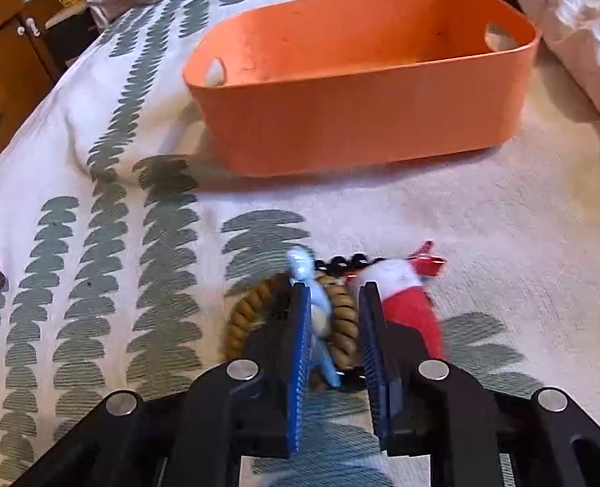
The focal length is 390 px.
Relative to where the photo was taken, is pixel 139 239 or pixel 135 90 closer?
pixel 139 239

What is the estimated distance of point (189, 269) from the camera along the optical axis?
207 millimetres

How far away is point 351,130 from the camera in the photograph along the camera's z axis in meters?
0.19

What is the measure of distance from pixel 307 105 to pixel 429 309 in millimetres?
106

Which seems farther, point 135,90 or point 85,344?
point 135,90

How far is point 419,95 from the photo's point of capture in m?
0.17

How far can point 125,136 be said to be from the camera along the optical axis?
0.33 m

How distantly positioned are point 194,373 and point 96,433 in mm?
101

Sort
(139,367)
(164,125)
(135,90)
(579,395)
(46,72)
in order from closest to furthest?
1. (579,395)
2. (139,367)
3. (164,125)
4. (135,90)
5. (46,72)

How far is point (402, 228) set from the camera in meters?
0.20

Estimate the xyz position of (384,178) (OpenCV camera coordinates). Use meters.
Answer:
(0.049, -0.037, 0.222)

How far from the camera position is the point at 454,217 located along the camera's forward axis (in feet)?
0.62

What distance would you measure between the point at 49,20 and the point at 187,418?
170.0 centimetres

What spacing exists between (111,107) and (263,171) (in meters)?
0.28

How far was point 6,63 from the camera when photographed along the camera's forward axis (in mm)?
1034

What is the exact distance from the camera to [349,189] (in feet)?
0.73

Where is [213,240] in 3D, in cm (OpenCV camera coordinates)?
(-4.8, -0.1, 21.6)

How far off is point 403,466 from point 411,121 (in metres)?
0.15

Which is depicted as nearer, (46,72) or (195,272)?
(195,272)

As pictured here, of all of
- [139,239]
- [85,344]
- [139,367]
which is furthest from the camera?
[139,239]

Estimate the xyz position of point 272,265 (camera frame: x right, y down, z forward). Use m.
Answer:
(-0.013, 0.011, 0.191)

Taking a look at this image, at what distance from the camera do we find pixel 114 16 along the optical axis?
2.467 ft

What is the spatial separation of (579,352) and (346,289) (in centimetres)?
10.1
